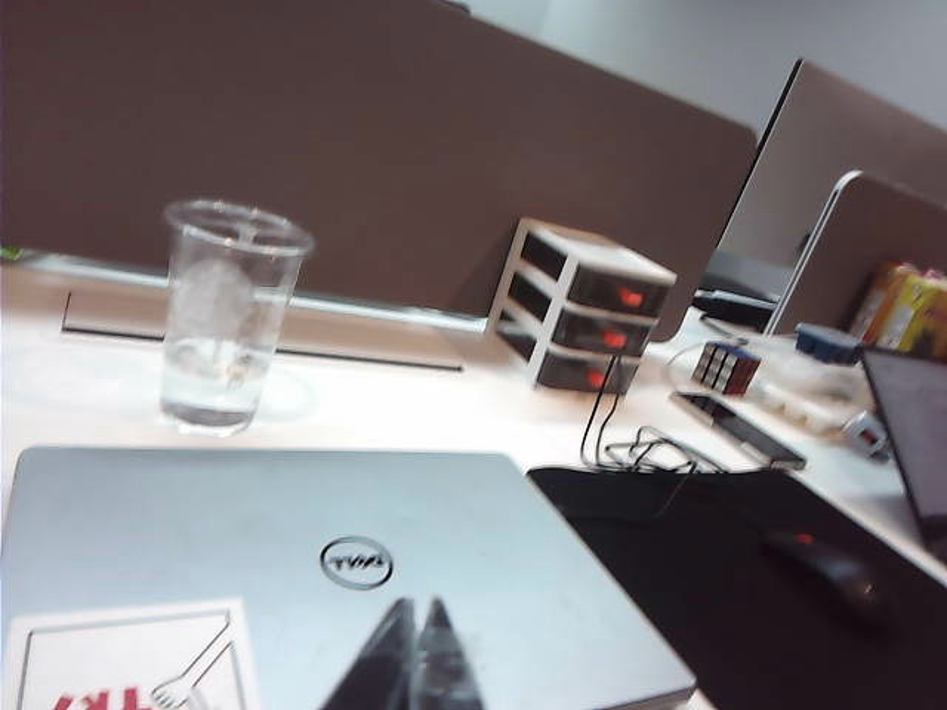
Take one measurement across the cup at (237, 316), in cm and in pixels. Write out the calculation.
True span: about 16.0 cm
Edge pixels: (235, 431), (239, 206)
Apparent span = sqrt((239 - 235)^2 + (431 - 206)^2) = 225 px
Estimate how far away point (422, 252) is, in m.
0.784
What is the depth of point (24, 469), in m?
0.354
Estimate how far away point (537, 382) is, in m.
0.743
